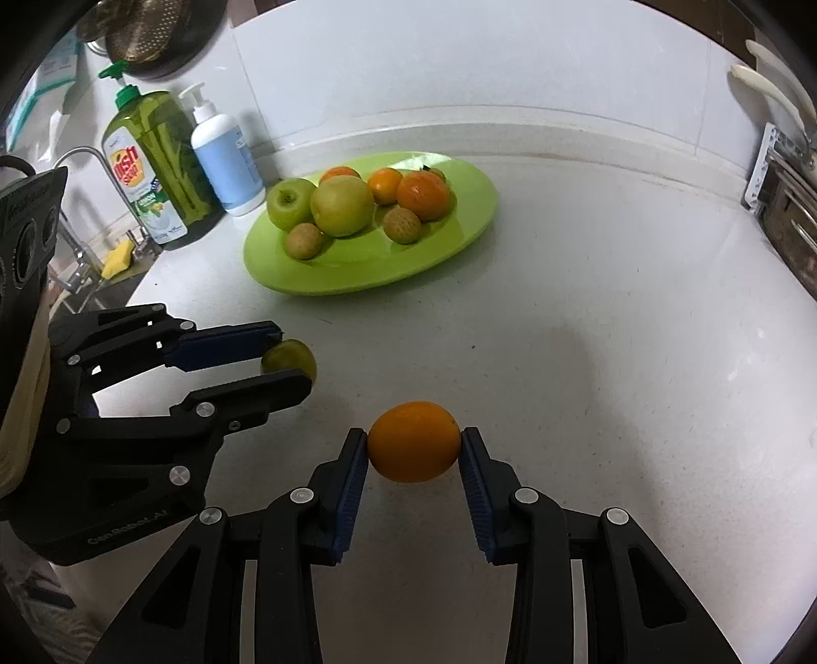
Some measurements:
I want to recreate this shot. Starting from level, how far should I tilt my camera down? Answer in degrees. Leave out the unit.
52

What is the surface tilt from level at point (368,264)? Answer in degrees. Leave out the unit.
18

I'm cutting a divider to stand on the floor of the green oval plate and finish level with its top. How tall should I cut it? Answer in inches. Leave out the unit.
0.6

